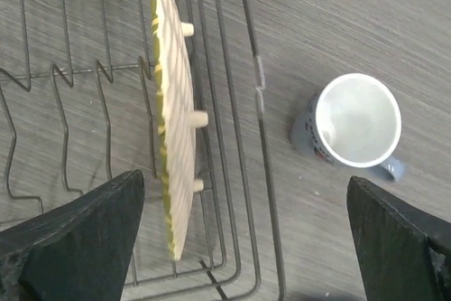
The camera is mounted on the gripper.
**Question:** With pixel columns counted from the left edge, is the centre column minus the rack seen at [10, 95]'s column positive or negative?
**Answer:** positive

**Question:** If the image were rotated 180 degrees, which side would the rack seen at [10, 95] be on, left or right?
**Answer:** right

